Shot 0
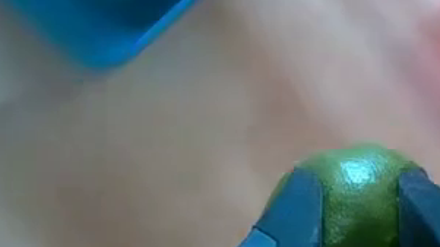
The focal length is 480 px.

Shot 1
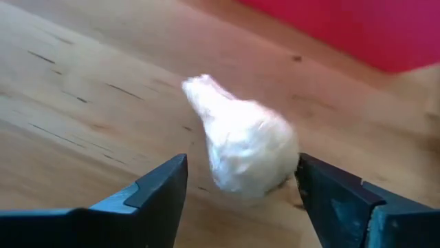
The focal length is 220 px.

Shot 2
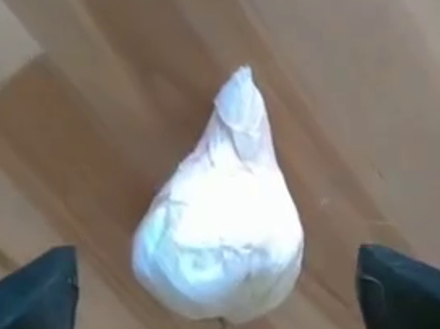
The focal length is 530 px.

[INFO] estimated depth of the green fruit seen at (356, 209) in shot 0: 9.2 cm
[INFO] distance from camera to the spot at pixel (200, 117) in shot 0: 27.2 cm
